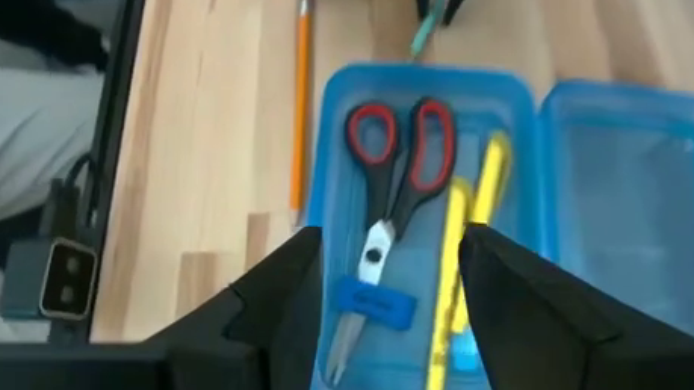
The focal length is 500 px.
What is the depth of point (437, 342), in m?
0.294
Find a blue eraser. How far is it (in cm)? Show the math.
Location: (369, 304)
Edges: (334, 289), (412, 315)
Size in the image = √((412 − 334)² + (315 − 289)²) = 82 px
True size ≈ 5.0 cm
Depth = focal length × true size ÷ size in the image = 500 × 5.0 ÷ 82 = 30.5 cm
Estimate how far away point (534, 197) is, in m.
0.310
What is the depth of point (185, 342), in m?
0.058
